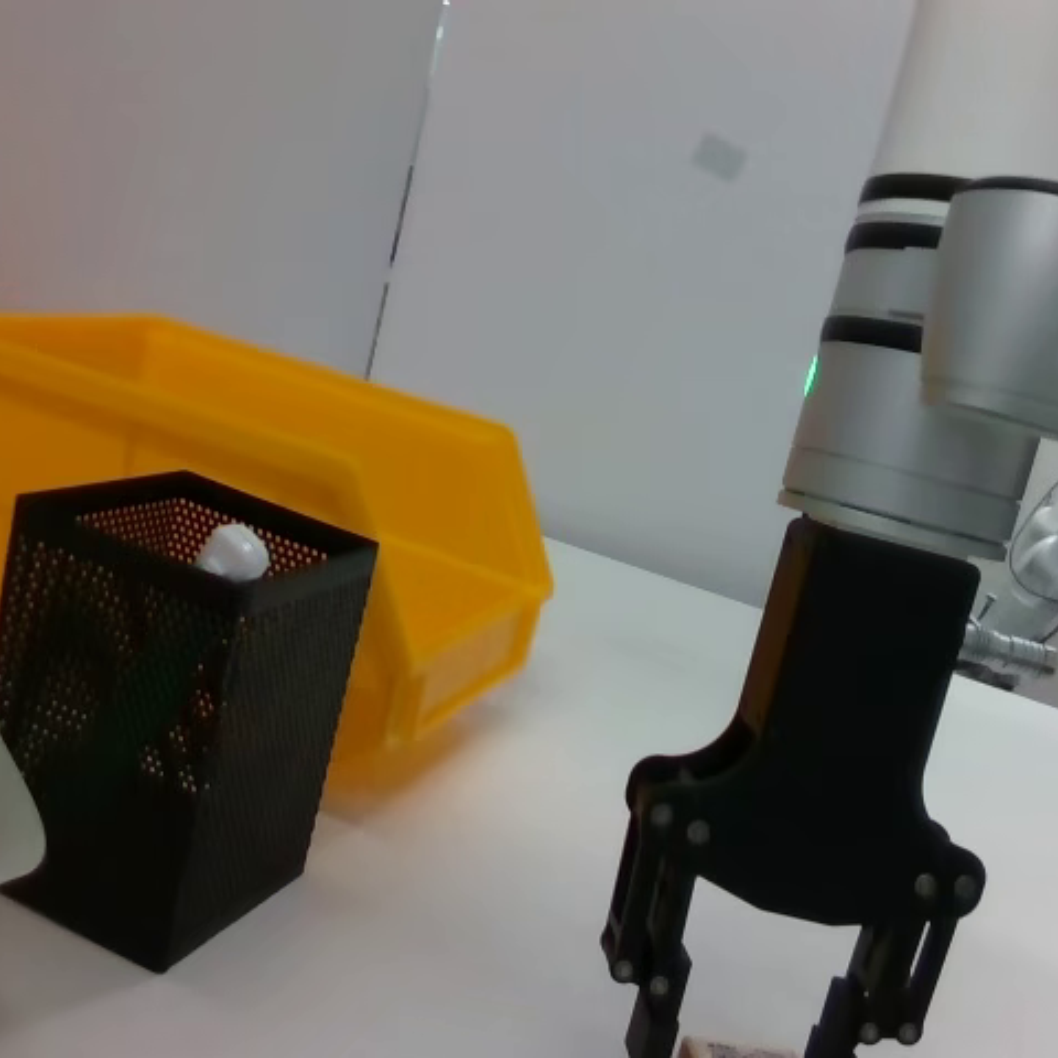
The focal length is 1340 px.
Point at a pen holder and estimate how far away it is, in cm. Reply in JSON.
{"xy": [177, 706], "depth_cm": 33.8}
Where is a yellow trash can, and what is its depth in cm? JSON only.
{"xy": [278, 472], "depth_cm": 44.2}
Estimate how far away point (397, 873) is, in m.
0.432
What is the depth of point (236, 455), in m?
0.447
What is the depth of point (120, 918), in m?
0.355
